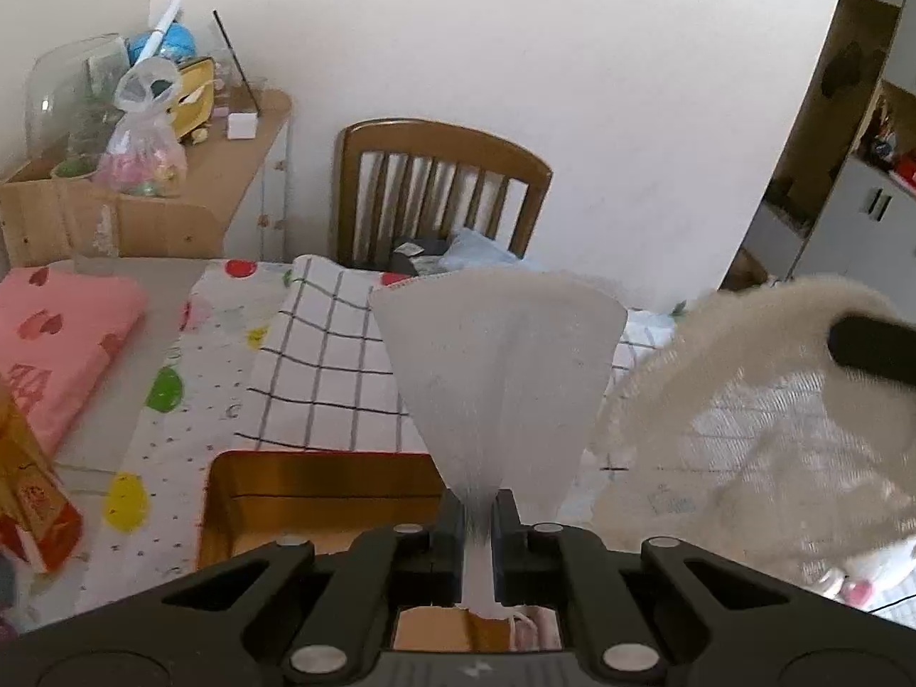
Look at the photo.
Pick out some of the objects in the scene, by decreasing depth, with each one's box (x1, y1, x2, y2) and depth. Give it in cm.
white cabinet: [743, 202, 803, 279]; 269.8 cm
wooden chair: [337, 119, 551, 269]; 113.9 cm
clear plastic container: [210, 48, 238, 118]; 84.6 cm
white cabinet: [222, 124, 289, 262]; 82.1 cm
small white box: [227, 112, 258, 139]; 80.3 cm
blue ball: [128, 22, 197, 64]; 75.7 cm
clear plastic bag: [92, 57, 187, 197]; 55.2 cm
brown cardboard box: [198, 451, 511, 652]; 34.9 cm

